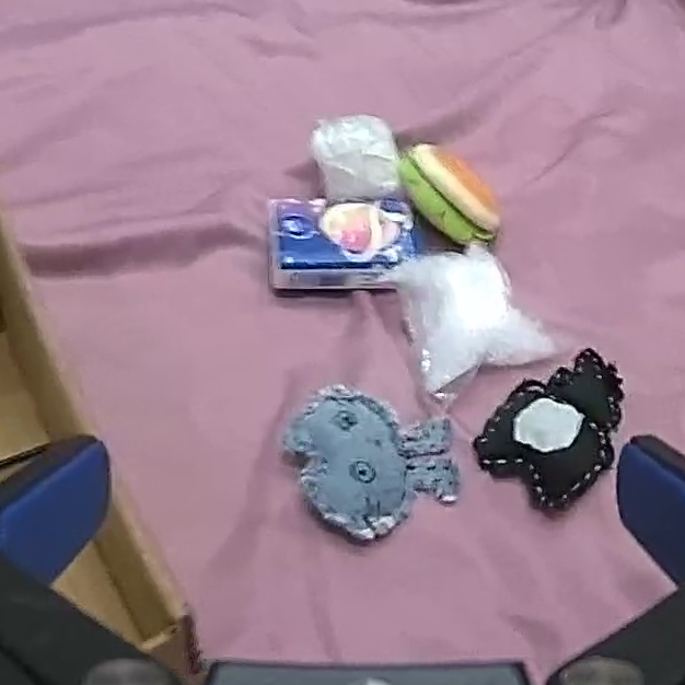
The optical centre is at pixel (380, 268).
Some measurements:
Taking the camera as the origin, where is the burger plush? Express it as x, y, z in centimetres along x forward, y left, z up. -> (42.0, -4.4, 2.9)
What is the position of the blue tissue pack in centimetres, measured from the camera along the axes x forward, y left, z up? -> (40.0, 1.3, 0.3)
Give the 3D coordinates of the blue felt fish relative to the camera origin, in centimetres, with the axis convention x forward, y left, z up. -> (31.8, 0.2, -8.9)
